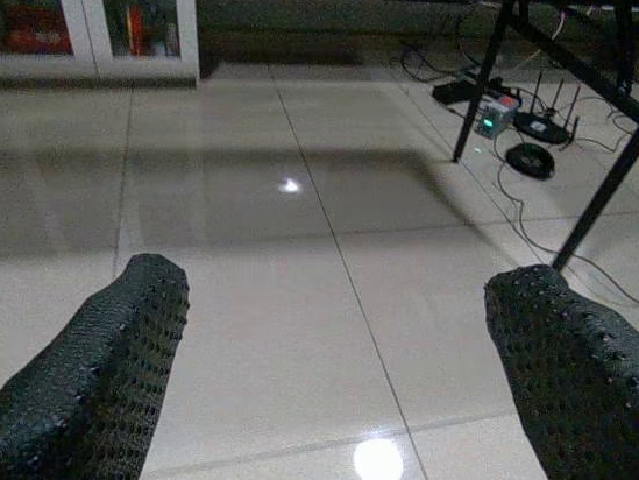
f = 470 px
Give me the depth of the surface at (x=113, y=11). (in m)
I'd say 1.443 meters.
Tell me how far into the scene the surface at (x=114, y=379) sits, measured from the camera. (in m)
I'd say 0.065 meters.
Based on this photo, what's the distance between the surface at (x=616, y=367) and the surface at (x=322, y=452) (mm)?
It's about 827 millimeters.
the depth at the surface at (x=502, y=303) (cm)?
Maybe 9.7 centimeters.
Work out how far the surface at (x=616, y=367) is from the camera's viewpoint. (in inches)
Maybe 2.6 inches.
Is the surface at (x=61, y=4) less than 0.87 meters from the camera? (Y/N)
N.
